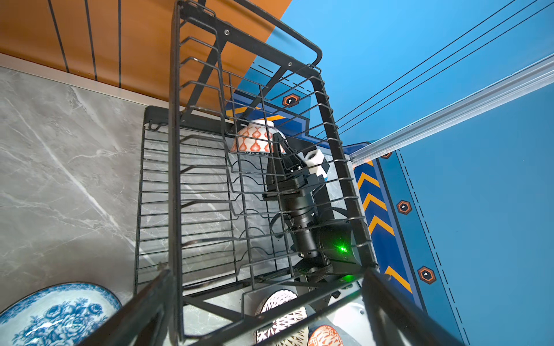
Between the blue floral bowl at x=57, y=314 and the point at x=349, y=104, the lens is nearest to the blue floral bowl at x=57, y=314.
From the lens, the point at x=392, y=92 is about 0.502 metres away.
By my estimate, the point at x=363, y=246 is 0.242 metres from the camera.
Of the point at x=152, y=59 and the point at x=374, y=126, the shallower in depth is the point at x=152, y=59.
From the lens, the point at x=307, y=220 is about 0.323 metres away.
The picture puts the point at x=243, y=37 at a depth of 0.227 metres.
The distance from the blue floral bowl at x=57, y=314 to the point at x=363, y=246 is 0.376 metres.
